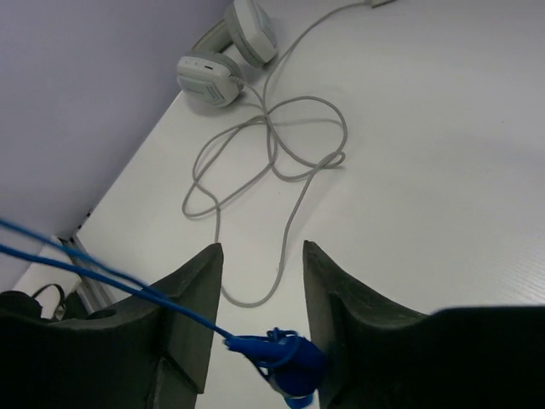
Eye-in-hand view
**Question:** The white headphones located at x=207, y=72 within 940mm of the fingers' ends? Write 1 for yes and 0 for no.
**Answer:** 1

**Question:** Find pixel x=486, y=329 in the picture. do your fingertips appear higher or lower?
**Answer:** higher

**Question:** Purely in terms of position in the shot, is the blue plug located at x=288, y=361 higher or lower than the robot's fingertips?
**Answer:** lower

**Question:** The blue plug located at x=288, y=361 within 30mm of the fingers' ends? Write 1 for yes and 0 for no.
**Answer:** 0

